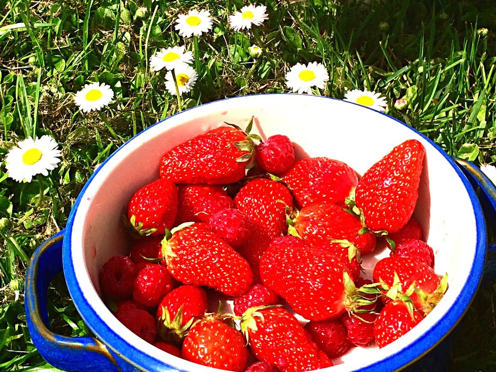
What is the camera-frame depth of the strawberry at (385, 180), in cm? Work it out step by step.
Edges: (407, 140), (391, 233)
Actual span parallel to the image plane ≈ 3.9 cm
Span in pixels = √((407 − 391)² + (233 − 140)²) = 94 px
Focal length ≈ 940 px
Depth = focal length × actual span ÷ span in pixels = 940 × 3.9 ÷ 94 = 39.0 cm
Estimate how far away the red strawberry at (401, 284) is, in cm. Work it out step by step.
Edges: (374, 267), (443, 296)
Actual span parallel to the image plane ≈ 2.9 cm
Span in pixels = √((443 − 374)² + (296 − 267)²) = 75 px
Depth = focal length × actual span ÷ span in pixels = 940 × 2.9 ÷ 75 = 36.3 cm
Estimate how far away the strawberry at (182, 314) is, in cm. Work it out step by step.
Edges: (201, 287), (160, 338)
Actual span parallel to the image plane ≈ 2.6 cm
Span in pixels = √((201 − 160)² + (338 − 287)²) = 65 px
Depth = focal length × actual span ÷ span in pixels = 940 × 2.6 ÷ 65 = 37.6 cm
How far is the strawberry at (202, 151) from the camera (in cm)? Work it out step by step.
Edges: (160, 159), (252, 159)
Actual span parallel to the image plane ≈ 4.0 cm
Span in pixels = 252 − 160 = 92 px
Depth = focal length × actual span ÷ span in pixels = 940 × 4.0 ÷ 92 = 40.9 cm
